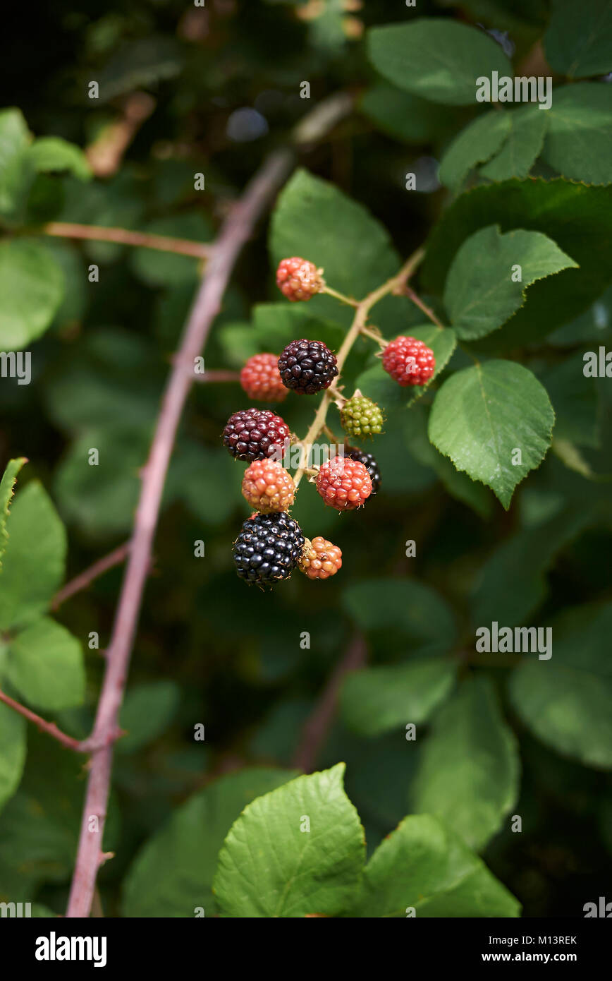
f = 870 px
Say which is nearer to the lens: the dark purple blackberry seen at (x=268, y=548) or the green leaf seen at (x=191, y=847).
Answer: Pretty sure it's the dark purple blackberry.
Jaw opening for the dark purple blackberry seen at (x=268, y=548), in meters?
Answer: My estimate is 0.018 meters.
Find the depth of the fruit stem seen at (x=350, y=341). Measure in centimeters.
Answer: It's roughly 22.5 centimeters from the lens.
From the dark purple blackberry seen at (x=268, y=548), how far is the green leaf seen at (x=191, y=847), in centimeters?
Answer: I get 14.4 centimeters.
